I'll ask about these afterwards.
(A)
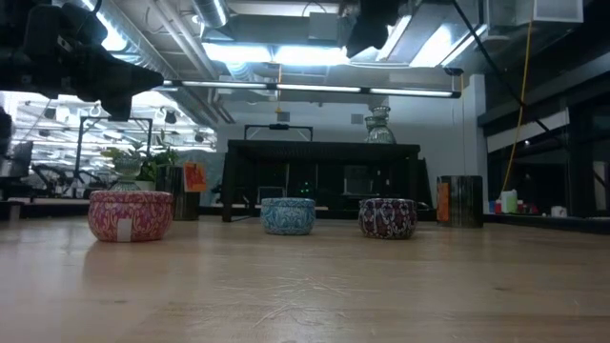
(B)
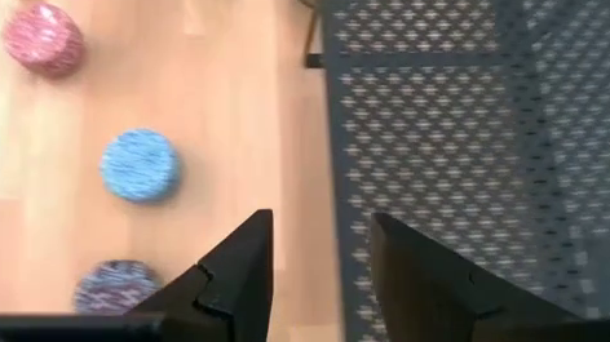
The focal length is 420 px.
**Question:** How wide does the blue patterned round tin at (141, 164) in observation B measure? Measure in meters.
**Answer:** 0.066 m

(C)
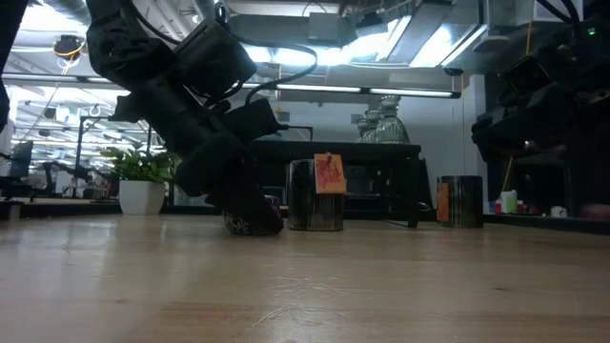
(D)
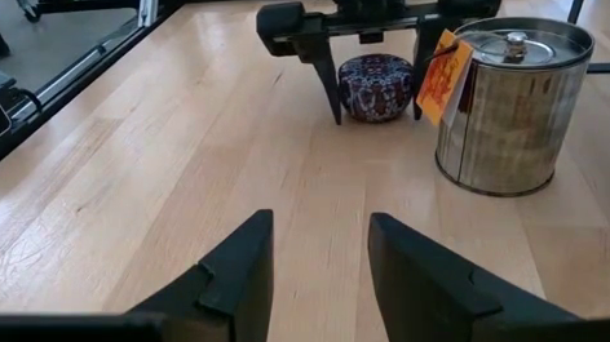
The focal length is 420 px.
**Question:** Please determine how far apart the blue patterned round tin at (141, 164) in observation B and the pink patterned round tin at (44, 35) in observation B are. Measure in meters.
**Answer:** Approximately 0.153 m.

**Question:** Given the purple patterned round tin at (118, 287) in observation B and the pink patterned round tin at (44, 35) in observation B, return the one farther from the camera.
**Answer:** I'd go with the pink patterned round tin.

